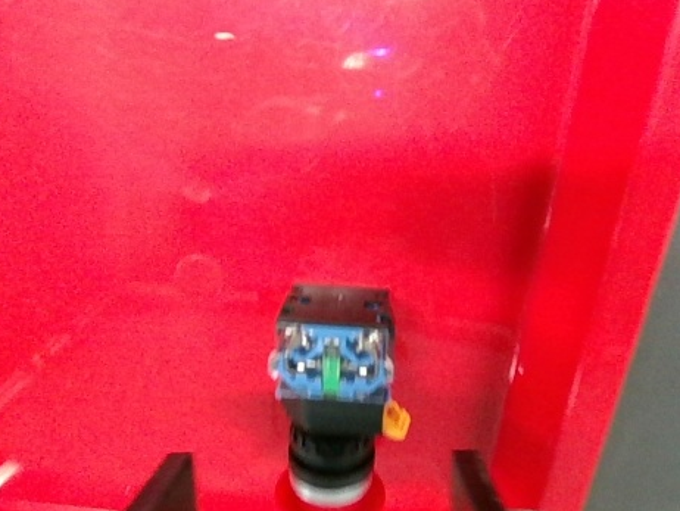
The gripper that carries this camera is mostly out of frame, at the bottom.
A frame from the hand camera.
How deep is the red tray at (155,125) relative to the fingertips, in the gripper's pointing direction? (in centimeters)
1.5 centimeters or so.
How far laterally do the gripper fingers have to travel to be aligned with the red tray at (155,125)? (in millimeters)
It's 51 millimeters to the left.
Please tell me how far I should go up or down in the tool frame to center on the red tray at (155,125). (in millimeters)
The gripper should go 108 millimeters up.
